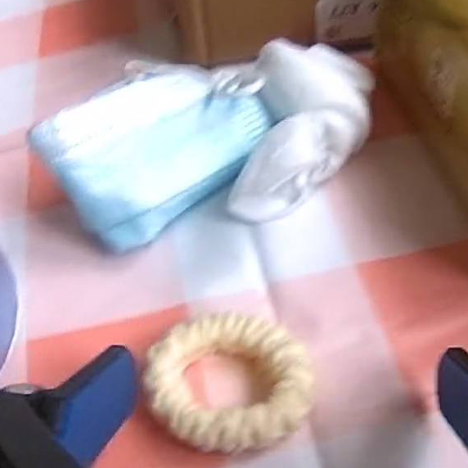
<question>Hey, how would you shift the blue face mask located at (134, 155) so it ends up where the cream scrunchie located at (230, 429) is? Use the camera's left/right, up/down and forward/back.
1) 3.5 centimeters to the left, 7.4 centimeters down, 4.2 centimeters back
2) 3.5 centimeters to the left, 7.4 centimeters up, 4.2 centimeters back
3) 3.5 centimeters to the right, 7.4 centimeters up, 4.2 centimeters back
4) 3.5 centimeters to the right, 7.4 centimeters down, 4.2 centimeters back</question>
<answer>4</answer>
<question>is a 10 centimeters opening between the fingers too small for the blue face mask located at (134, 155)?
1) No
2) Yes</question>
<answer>1</answer>
